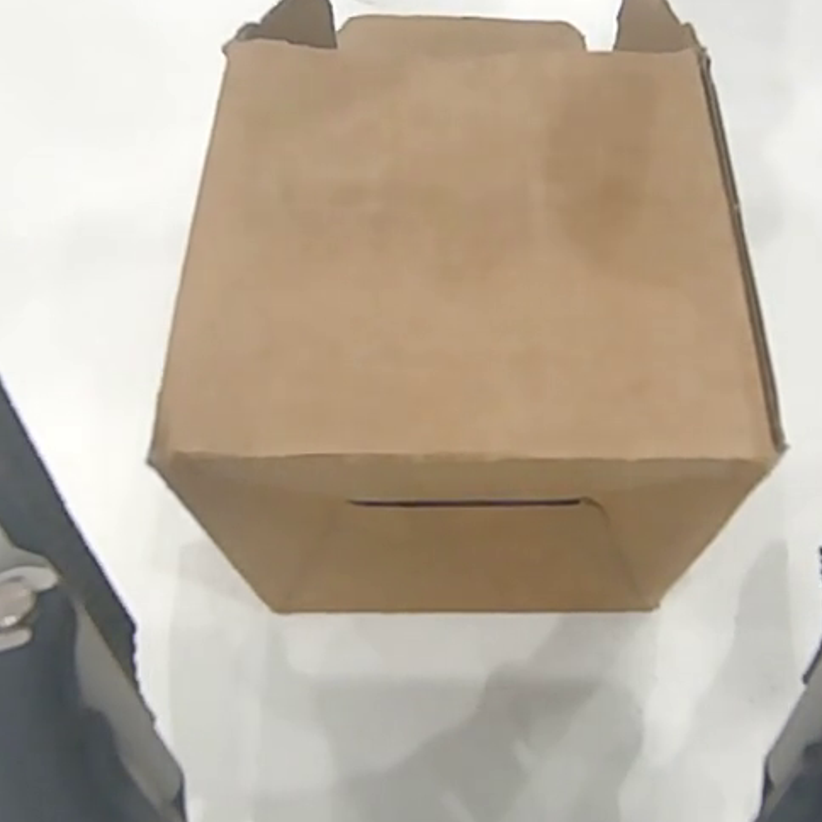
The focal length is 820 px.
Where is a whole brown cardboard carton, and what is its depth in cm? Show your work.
Pixel: (467, 337)
Opposite edges: (180, 293), (755, 290)
Size in pixels = √((755 - 180)² + (293 - 290)²) = 575 px
Real size ≈ 7.9 cm
Depth = focal length · real size / size in pixels = 820 · 7.9 / 575 = 11.3 cm
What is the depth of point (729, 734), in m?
0.159
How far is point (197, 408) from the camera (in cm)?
10.3
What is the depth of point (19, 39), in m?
0.259
